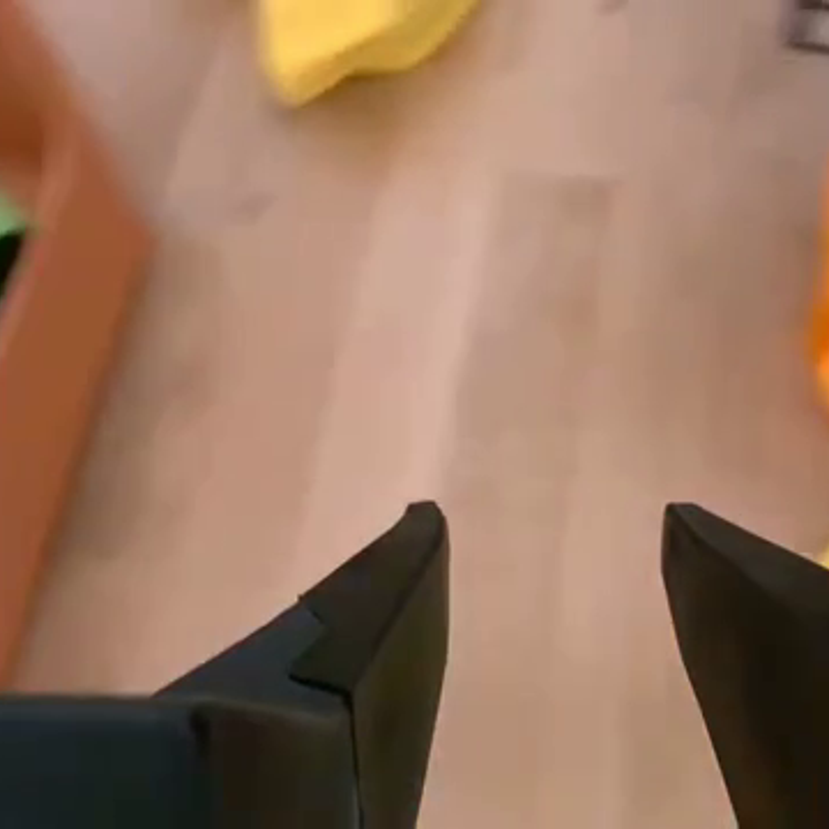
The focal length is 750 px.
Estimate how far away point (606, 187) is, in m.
0.311
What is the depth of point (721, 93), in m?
0.324
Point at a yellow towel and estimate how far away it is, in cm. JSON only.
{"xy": [330, 37], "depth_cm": 29.1}
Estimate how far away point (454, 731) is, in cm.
24.5
